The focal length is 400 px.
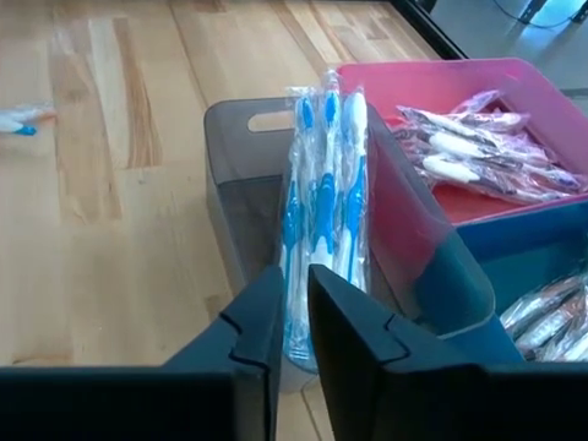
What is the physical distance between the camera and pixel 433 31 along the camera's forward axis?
0.576 m

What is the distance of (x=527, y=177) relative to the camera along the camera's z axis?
40.1 centimetres

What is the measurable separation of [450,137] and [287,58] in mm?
217

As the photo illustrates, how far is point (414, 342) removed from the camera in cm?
6.6

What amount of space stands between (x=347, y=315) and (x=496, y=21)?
3.336 metres

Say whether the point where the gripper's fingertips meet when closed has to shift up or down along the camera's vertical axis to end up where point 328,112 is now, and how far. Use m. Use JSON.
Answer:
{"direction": "up", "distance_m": 0.095}

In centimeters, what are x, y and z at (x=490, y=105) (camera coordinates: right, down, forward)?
(22.3, -13.0, 46.7)

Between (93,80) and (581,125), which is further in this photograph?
(581,125)

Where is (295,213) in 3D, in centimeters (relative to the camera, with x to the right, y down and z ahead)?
(0.1, -0.5, 28.2)

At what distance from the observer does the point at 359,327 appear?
0.070m

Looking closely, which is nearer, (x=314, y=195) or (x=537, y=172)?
(x=314, y=195)

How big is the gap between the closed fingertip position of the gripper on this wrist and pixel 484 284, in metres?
0.176

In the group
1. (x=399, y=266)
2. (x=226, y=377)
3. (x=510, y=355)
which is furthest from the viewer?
(x=399, y=266)

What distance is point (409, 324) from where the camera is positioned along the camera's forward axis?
0.073 m

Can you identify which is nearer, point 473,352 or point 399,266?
point 473,352

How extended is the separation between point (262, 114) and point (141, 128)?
0.424ft

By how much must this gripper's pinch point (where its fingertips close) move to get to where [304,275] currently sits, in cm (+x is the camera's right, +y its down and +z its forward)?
(0.3, 1.7, 14.6)

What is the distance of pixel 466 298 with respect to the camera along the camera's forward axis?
26.0cm

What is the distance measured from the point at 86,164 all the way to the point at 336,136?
0.205 meters

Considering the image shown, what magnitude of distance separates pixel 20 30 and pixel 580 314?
1.902 feet

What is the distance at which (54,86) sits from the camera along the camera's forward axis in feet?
1.188

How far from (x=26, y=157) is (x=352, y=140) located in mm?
260

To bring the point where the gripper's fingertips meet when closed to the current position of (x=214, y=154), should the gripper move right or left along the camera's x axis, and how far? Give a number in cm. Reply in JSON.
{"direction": "left", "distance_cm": 6.3}

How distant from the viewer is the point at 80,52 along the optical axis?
15.66 inches

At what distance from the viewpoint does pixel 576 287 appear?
34.7cm

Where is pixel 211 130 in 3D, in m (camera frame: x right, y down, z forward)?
(-0.058, -0.063, 0.277)

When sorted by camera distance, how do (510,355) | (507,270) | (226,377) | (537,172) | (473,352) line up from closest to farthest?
(226,377), (510,355), (473,352), (507,270), (537,172)
